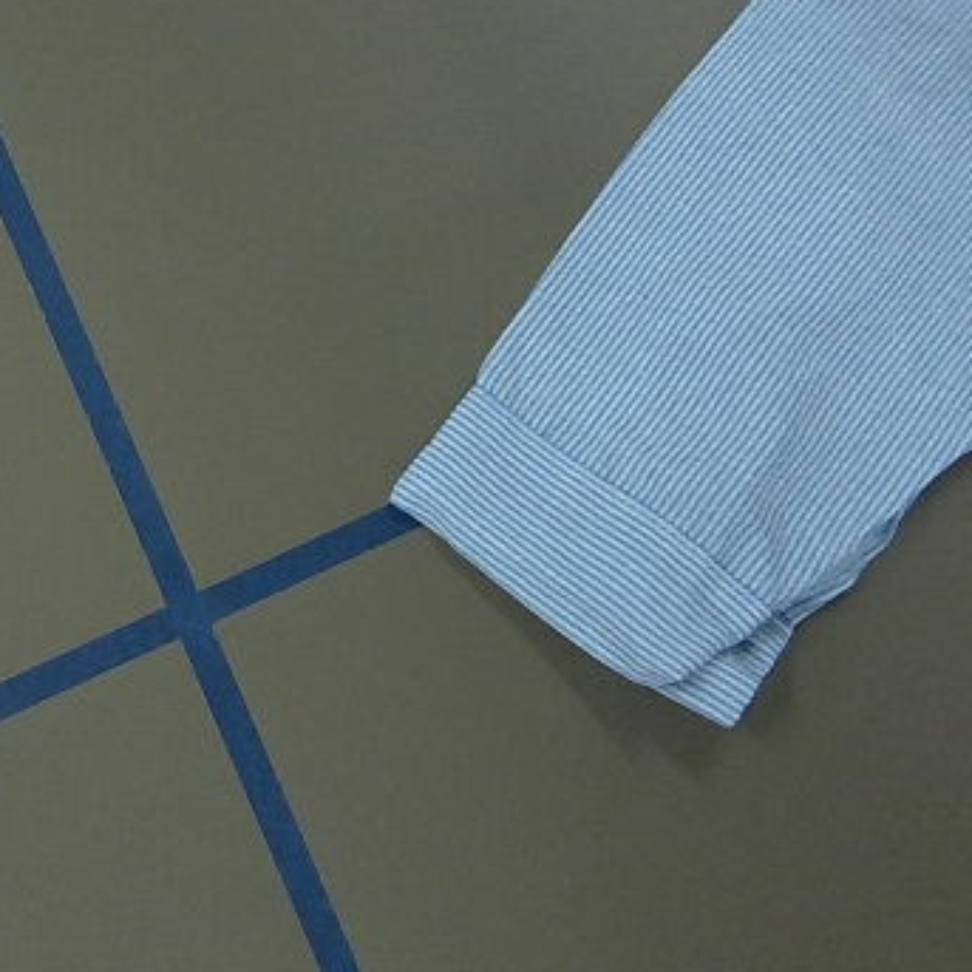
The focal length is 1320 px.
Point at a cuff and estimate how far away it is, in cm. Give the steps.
Location: (590, 559)
Opposite edges: (431, 446), (760, 682)
Span in the image = √((760 - 431)² + (682 - 446)²) = 405 px
Real span ≈ 11.3 cm
Distance = focal length × real span / span in the image = 1320 × 11.3 / 405 = 36.8 cm
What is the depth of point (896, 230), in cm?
40.4
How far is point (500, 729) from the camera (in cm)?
37.8
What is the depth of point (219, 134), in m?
0.42
